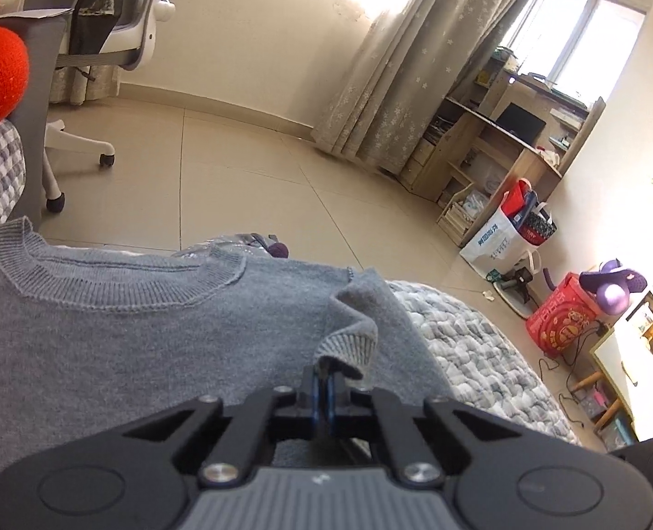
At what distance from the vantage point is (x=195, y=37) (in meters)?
1.465

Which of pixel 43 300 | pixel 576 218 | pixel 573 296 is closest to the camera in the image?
pixel 43 300

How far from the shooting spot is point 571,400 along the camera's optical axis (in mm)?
1131

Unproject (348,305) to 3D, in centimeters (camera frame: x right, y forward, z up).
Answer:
(1.4, 20.8, -2.4)

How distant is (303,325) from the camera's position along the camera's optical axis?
0.200 m

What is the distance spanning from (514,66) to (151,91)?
233.2 centimetres

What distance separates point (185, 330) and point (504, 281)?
5.807 feet

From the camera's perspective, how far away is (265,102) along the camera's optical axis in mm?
1868

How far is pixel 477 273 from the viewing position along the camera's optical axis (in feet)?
5.492

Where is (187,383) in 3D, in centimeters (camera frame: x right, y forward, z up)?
(-6.3, 13.9, -5.3)

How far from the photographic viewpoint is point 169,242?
825mm

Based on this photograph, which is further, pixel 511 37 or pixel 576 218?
pixel 511 37

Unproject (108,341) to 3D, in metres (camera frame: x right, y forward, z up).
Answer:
(-0.106, 0.139, -0.035)

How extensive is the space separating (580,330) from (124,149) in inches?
81.50

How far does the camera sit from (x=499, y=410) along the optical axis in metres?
0.240

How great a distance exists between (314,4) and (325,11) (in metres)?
0.080

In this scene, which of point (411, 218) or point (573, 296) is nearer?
point (573, 296)

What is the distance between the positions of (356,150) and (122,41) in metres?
1.573

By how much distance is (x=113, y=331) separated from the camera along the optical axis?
144mm

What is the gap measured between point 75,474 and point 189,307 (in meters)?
0.134

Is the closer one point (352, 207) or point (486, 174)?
point (352, 207)

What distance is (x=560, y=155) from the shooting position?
158.5cm

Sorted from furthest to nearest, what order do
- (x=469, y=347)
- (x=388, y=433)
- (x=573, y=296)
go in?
(x=573, y=296) → (x=469, y=347) → (x=388, y=433)
